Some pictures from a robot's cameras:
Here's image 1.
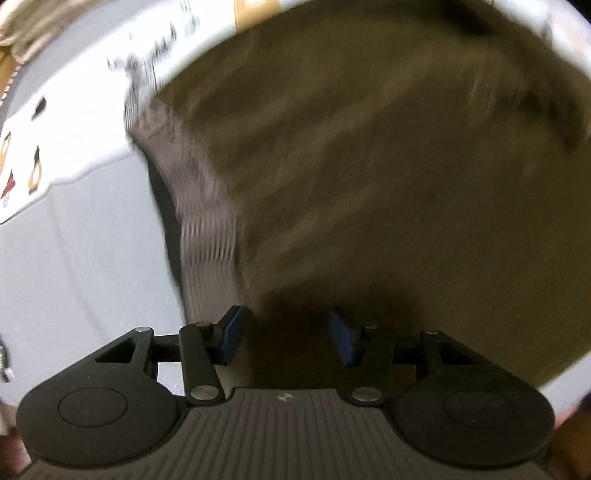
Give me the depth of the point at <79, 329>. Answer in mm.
Approximately 217 mm.
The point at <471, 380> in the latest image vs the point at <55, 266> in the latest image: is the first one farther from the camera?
Nope.
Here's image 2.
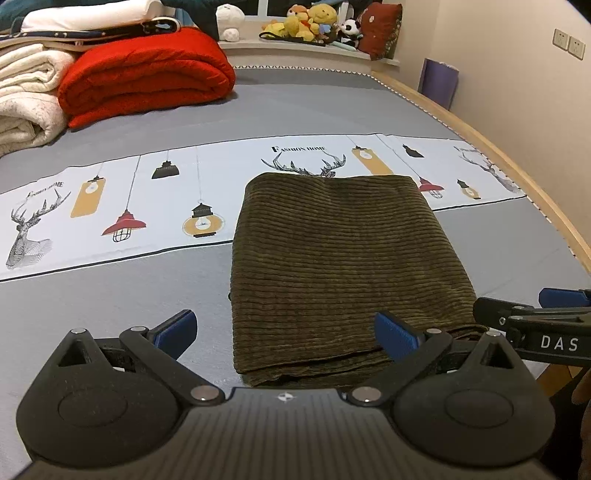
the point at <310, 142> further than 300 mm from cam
Yep.
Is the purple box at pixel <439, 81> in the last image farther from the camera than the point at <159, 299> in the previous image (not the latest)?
Yep.
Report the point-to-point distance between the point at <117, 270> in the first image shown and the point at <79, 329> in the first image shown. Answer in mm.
Approximately 88 mm.
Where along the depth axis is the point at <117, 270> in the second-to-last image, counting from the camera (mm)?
Approximately 218 mm.
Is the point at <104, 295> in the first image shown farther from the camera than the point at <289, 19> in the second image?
Nope.
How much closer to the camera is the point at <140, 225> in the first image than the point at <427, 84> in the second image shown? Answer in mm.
910 mm.
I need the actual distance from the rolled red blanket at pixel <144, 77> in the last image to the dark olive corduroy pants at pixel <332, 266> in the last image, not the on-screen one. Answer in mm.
Approximately 769 mm.
